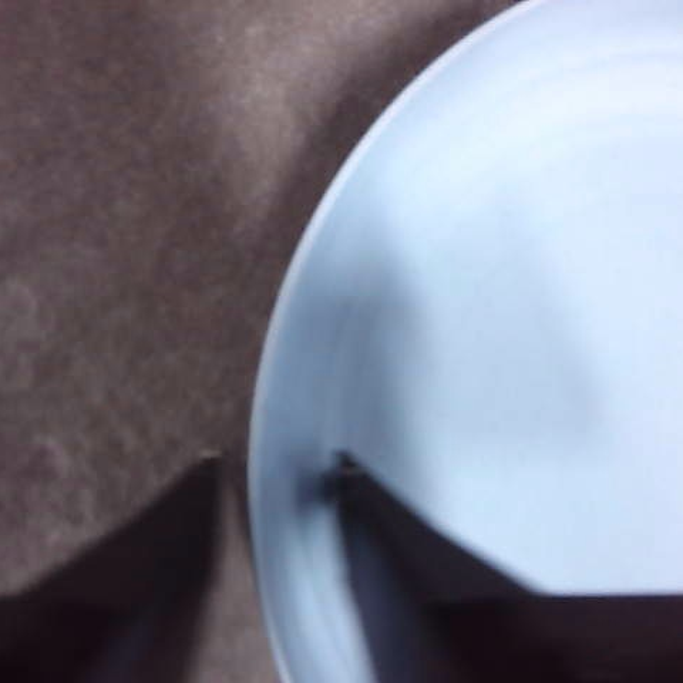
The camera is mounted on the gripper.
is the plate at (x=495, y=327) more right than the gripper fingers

yes

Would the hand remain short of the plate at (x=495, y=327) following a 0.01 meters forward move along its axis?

yes

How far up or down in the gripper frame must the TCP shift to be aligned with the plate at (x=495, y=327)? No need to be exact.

0.02 meters up

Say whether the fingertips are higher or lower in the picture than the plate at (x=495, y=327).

lower

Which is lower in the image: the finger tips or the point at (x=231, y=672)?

the point at (x=231, y=672)

